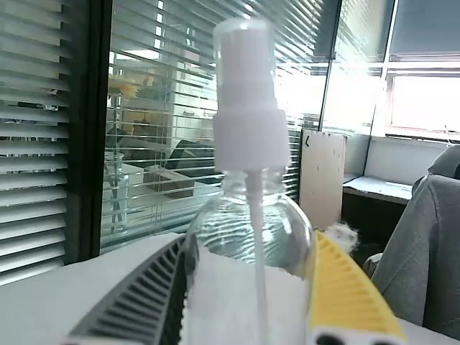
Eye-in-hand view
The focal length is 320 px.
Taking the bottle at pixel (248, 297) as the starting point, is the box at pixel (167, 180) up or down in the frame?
up
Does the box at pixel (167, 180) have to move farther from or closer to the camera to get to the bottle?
closer
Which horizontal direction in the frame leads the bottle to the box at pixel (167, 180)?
left
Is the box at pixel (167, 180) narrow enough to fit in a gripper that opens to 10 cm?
yes
